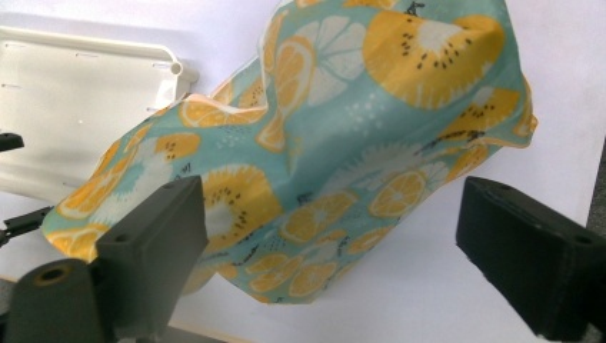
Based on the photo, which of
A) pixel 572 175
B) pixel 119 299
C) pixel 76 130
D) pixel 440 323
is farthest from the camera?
pixel 76 130

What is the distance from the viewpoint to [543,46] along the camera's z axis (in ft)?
0.995

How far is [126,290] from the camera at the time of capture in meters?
0.063

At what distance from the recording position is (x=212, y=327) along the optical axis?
1.295ft

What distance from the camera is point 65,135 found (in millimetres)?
418

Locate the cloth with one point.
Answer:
(343, 135)

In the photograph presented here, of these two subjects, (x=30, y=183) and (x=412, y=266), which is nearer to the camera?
(x=412, y=266)

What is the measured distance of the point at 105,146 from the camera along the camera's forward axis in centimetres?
40.6

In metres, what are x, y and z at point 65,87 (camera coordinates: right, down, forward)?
(-0.318, -0.112, 0.413)

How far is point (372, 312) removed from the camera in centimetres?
35.7

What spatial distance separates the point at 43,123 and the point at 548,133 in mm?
614

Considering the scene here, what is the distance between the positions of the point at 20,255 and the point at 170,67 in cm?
36.1

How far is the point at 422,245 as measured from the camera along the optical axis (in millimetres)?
342

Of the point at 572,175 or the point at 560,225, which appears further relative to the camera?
the point at 572,175

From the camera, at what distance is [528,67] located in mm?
307

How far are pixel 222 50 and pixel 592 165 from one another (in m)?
0.410

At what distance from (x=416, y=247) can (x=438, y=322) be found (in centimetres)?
8.7

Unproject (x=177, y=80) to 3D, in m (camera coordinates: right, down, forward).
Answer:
(-0.138, -0.100, 0.343)
